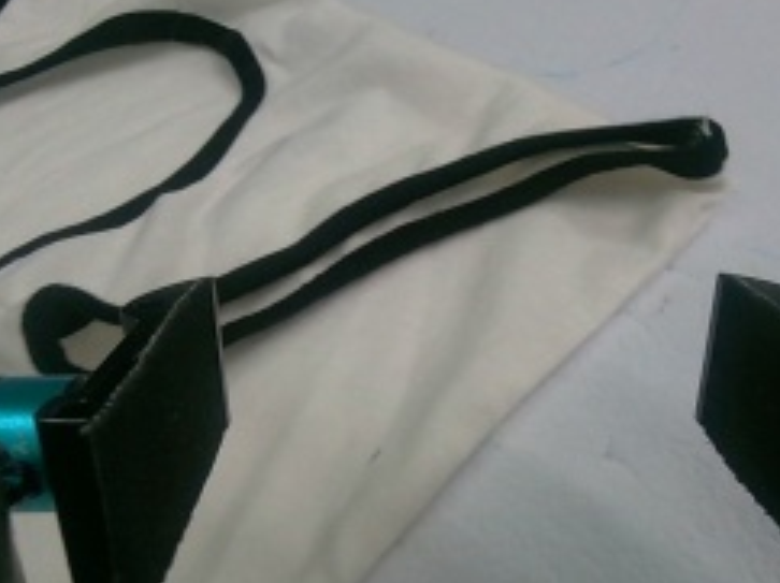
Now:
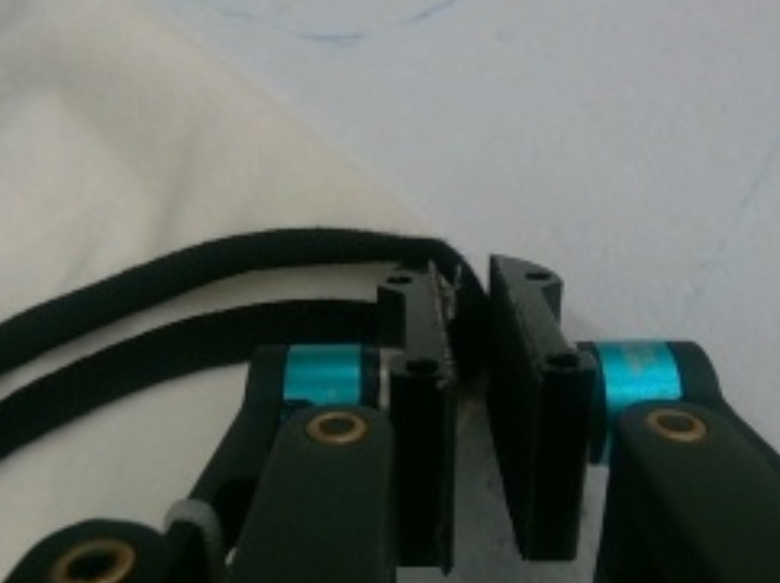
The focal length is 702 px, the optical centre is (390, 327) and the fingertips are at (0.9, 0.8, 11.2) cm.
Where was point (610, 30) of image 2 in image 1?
[745, 69]
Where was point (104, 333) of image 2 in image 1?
[456, 190]
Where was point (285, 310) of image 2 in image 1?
[574, 164]
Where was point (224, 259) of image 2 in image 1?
[538, 144]
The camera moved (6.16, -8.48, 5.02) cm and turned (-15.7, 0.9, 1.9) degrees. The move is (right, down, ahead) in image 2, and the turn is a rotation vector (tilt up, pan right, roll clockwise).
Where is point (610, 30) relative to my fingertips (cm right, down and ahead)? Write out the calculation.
Same point in image 1: (745, 69)
Lens distortion: small
Without the rotation = (745, 69) rotated by (15.7, -0.9, -1.9) degrees = (773, -191)
Disparity in y = -191 - 30 = -221 px
Pixels from centre = -191 - 327 = -518 px
Depth = (focal length × move down - pixels from centre × move ahead) / disparity = (702 × (-8.48) - (-518) × 5.02) / (-221) = (-5952.96 - (-2600.36)) / (-221) = -3352.6 / (-221) = 15.2 cm
Right of the camera = (x - centre x) × depth / focal length = (610 - 390) × 15.2 / 702 = 4.8 cm
Down from the camera = (y - centre y) × depth / focal length = (30 - 327) × 15.2 / 702 = -6.4 cm
From the fingertips = (right, down, depth) - fingertips = (4.8, -6.4, 15.2) - (0.9, 0.8, 11.2) = (3.9, -7.2, 4.0) cm
Would closing now pinch that exact spot? no
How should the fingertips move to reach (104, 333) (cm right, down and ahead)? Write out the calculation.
Same point in image 1: (456, 190)
Lens distortion: small
Without the rotation = (456, 190) rotated by (15.7, -0.9, -1.9) degrees = (442, -29)
Disparity in y = -29 - 333 = -362 px
Pixels from centre = -29 - 327 = -356 px
Depth = (focal length × move down - pixels from centre × move ahead) / disparity = (702 × (-8.48) - (-356) × 5.02) / (-362) = (-5952.96 - (-1787.12)) / (-362) = -4165.84 / (-362) = 11.5 cm
Right of the camera = (x - centre x) × depth / focal length = (104 - 390) × 11.5 / 702 = -4.7 cm
Down from the camera = (y - centre y) × depth / focal length = (333 - 327) × 11.5 / 702 = 0.1 cm
From the fingertips = (right, down, depth) - fingertips = (-4.7, 0.1, 11.5) - (0.9, 0.8, 11.2) = (-5.6, -0.7, 0.3) cm
Would closing now pinch that exact spot? no
